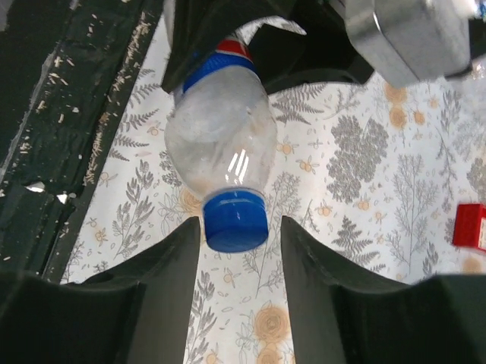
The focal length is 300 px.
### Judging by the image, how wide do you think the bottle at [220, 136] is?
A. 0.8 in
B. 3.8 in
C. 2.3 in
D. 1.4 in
C. 2.3 in

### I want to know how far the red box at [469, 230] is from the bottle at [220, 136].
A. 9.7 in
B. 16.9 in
B. 16.9 in

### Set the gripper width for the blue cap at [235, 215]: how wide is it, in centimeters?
2.8 cm

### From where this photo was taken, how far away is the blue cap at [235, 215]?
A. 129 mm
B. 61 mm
A. 129 mm

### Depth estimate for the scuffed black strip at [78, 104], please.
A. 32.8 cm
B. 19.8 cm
A. 32.8 cm

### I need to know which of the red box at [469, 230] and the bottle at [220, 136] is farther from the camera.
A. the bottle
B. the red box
B. the red box

